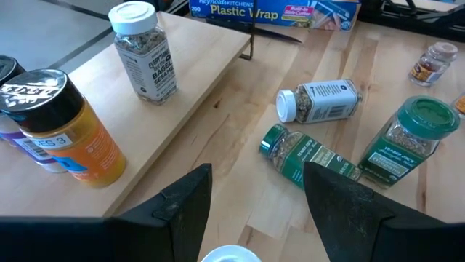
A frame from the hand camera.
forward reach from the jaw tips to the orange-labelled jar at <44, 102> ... 1.9 inches
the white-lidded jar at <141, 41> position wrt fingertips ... left 4.0 inches, up 2.4 inches, forward 6.0 inches
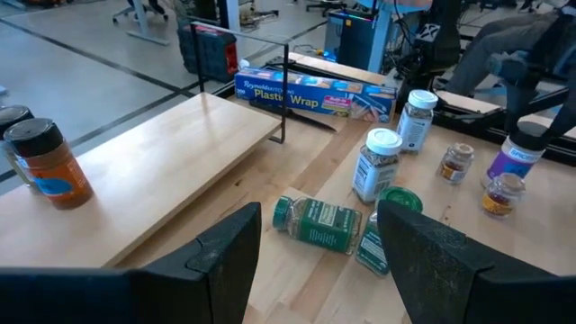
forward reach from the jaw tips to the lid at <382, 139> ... 10.6 inches
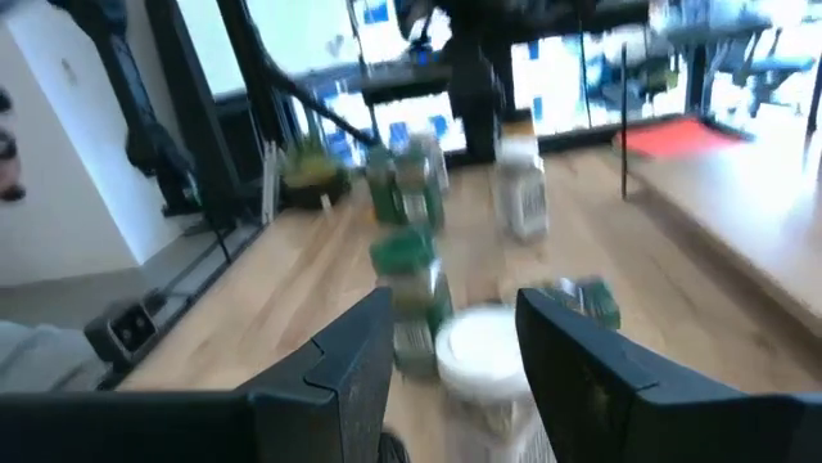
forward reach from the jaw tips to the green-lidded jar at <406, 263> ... 5.7 inches
